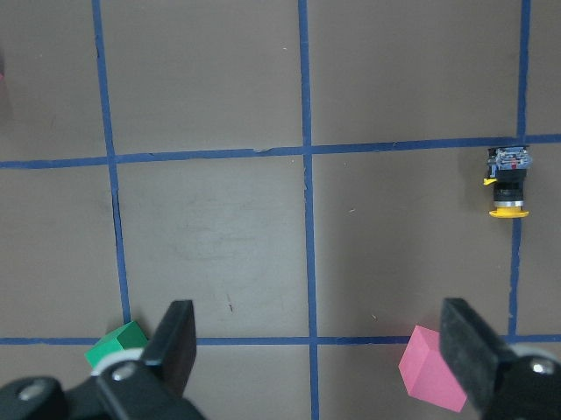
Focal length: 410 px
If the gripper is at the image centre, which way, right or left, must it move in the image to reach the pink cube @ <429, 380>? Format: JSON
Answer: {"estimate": "right"}
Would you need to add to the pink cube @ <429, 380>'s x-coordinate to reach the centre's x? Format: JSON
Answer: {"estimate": "no"}
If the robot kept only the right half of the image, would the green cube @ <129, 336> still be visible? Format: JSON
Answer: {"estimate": "no"}
